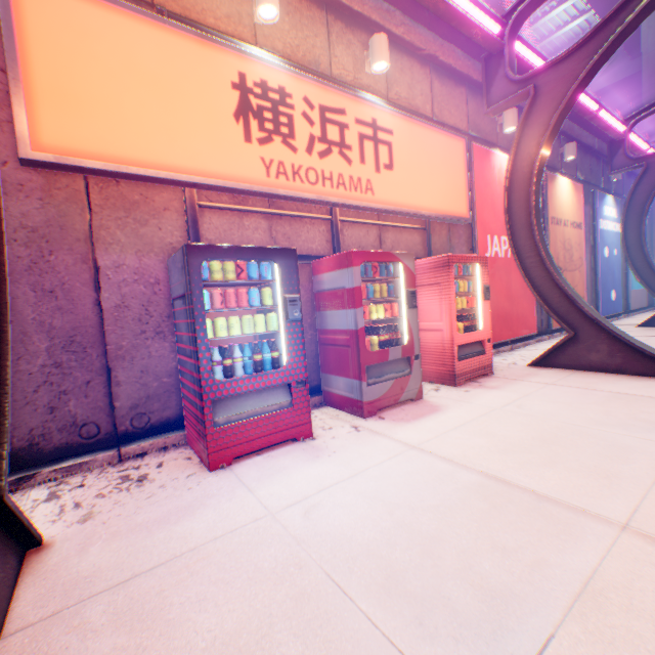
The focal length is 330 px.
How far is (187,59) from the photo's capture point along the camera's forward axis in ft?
11.6

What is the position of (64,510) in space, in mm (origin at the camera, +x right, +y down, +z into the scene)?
(-2023, 1408, 2523)

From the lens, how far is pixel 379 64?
512cm

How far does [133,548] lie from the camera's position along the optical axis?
6.68 ft

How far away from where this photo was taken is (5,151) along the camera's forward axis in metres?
2.96

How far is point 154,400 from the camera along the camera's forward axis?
363cm

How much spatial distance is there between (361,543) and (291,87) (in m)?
5.04

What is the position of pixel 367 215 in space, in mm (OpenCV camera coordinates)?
(668, -1853, 5414)

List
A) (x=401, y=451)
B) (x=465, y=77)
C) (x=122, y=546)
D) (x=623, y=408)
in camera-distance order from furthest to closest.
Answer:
(x=465, y=77) > (x=623, y=408) > (x=401, y=451) > (x=122, y=546)

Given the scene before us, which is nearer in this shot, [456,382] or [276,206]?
[276,206]

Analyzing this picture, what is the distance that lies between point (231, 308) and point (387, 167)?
3693mm

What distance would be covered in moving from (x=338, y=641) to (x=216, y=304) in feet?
8.48

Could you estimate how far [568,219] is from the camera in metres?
9.82

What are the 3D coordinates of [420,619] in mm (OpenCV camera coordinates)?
(405, 1279, 1434)

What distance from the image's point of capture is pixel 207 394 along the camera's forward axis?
293 cm

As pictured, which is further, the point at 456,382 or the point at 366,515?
the point at 456,382

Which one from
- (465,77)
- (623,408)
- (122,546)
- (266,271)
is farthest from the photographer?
(465,77)

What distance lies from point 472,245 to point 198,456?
21.5 feet

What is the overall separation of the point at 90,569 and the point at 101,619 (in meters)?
0.44

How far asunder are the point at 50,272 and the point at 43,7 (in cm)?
230

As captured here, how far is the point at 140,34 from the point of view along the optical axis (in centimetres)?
329

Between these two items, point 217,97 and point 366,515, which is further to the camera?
point 217,97

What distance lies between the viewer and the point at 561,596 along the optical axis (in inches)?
58.6
